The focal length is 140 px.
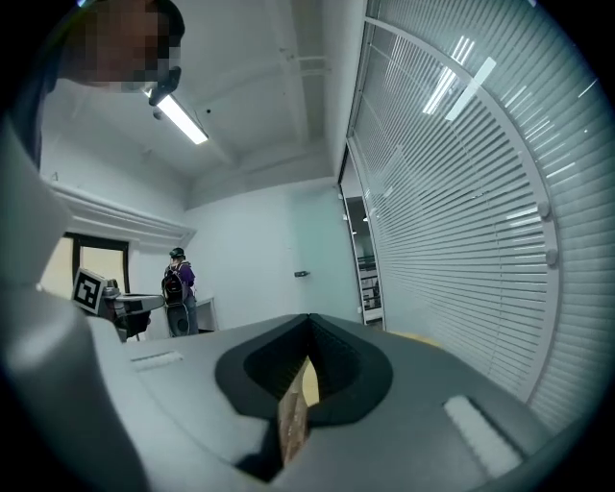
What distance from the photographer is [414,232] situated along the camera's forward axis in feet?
2.141

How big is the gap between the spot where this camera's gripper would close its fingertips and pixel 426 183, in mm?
721

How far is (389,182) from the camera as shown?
79.0cm

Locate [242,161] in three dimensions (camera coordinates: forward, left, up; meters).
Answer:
(2.386, 1.277, 1.586)

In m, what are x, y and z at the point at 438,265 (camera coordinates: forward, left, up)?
(0.503, -0.554, -0.087)

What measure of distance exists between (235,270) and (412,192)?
2407 mm

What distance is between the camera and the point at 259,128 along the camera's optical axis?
193.0cm

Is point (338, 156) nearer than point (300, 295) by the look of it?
Yes

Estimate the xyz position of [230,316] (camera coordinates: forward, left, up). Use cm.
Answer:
(211.5, 134.1, -119.6)

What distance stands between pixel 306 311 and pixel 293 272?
61.0cm

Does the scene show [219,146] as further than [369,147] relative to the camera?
Yes

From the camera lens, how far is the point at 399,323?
85.3 centimetres

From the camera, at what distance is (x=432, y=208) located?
49.6cm

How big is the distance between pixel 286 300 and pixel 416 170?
6.839 ft

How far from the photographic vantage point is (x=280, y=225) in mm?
2169

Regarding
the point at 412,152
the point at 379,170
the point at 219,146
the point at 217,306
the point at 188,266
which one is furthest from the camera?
the point at 217,306

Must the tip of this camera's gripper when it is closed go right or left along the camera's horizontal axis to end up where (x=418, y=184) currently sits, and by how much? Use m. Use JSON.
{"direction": "right", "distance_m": 0.510}

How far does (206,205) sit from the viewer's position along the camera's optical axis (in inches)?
92.68

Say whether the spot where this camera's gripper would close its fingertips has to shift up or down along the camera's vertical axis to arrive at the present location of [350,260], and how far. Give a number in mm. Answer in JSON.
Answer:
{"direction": "down", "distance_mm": 168}

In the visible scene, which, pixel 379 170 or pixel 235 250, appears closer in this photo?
pixel 379 170

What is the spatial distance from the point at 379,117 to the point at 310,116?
1801 millimetres

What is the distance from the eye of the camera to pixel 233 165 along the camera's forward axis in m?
2.331

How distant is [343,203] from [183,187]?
3.180 meters

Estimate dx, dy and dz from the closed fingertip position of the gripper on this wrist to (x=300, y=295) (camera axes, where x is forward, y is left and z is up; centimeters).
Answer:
(193.8, 13.5, -67.6)

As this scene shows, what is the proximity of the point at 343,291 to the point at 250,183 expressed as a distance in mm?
2335

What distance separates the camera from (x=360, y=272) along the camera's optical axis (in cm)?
219.4

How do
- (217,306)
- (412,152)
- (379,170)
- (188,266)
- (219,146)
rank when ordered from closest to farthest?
(412,152), (379,170), (188,266), (219,146), (217,306)
